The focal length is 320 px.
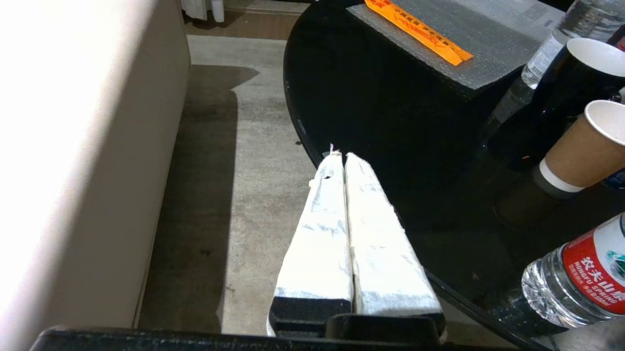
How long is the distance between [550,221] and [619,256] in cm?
16.8

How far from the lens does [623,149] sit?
12.69 inches

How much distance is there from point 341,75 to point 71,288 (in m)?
0.44

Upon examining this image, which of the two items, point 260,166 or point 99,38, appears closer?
point 99,38

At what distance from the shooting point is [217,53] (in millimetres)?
1204

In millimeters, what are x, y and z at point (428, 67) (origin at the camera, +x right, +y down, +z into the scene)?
(198, -194, 535)

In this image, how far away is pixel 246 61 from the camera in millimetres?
1195

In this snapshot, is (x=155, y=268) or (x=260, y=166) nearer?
(x=155, y=268)

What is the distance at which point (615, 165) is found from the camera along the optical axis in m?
0.34

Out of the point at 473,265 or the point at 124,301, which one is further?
the point at 124,301

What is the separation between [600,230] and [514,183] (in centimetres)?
17.4

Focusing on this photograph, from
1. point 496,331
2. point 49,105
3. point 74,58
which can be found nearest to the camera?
point 496,331

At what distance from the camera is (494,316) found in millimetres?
293

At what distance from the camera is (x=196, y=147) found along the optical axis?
3.007 ft

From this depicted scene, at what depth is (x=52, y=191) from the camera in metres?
0.33

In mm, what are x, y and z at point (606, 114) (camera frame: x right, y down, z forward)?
(335, -76, 356)

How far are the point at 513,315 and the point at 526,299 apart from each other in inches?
0.81

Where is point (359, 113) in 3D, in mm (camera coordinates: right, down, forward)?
(66, -95, 444)

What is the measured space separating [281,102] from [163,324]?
0.74 metres

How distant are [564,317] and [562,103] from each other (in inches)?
12.48

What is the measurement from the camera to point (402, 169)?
0.39m

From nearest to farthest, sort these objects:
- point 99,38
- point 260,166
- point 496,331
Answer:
point 496,331 < point 99,38 < point 260,166

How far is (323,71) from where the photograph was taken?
1.614ft
